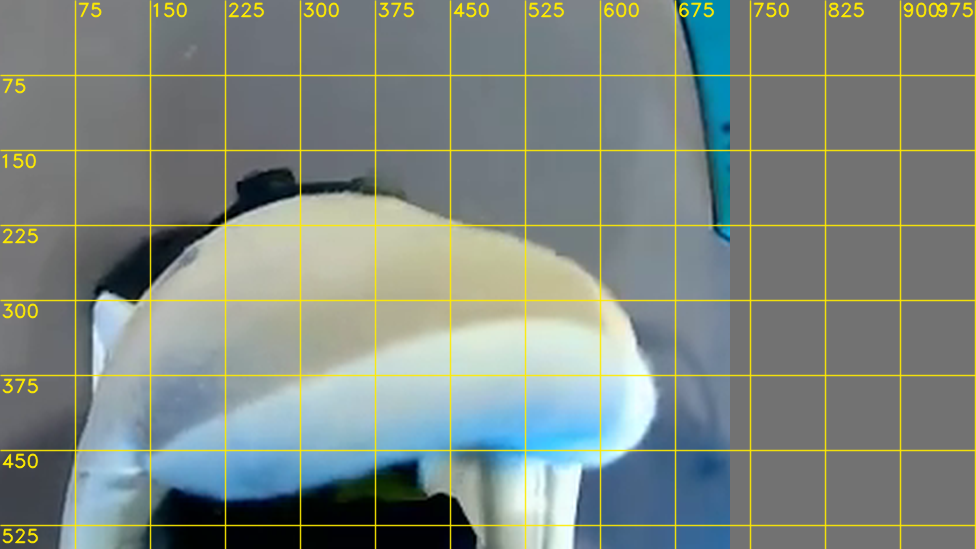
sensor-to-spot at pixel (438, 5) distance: 7.0 inches
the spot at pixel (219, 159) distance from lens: 5.5 inches
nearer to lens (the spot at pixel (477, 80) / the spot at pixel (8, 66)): The spot at pixel (8, 66)
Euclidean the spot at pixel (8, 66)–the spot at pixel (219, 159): 3.2 inches
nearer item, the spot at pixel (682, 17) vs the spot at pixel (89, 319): The spot at pixel (89, 319)
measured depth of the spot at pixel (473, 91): 7.0 inches
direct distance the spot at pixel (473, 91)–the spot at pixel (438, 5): 1.6 inches
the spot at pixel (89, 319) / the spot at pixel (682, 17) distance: 15.6 inches
